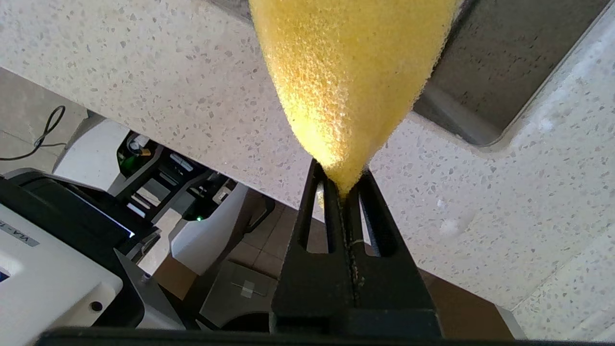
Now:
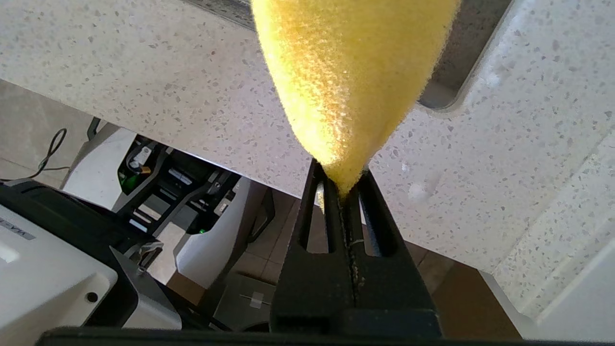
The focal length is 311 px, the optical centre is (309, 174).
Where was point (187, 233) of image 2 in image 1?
[184, 219]
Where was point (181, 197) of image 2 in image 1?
[182, 184]
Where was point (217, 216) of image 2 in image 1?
[216, 204]
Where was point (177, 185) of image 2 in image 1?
[177, 169]
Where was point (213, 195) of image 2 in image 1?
[212, 181]
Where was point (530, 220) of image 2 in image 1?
[559, 264]
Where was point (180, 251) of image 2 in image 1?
[176, 236]
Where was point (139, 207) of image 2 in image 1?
[138, 191]
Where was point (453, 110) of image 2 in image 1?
[498, 151]
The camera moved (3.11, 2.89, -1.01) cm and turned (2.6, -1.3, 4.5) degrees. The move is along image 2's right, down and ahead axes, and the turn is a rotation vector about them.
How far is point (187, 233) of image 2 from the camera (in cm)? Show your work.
In image 1: (184, 219)
Lens distortion: small
Corrected for the turn = (184, 219) rotated by (-2.6, 1.3, -4.5) degrees = (196, 242)
Shift in x = 196 - 187 = 9 px, too small to triangulate
Estimated depth ≈ 105.6 cm
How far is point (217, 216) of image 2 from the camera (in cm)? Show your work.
In image 1: (216, 204)
Lens distortion: small
Corrected for the turn = (216, 204) rotated by (-2.6, 1.3, -4.5) degrees = (226, 225)
Shift in x = 226 - 217 = 9 px, too small to triangulate
Estimated depth ≈ 100.5 cm
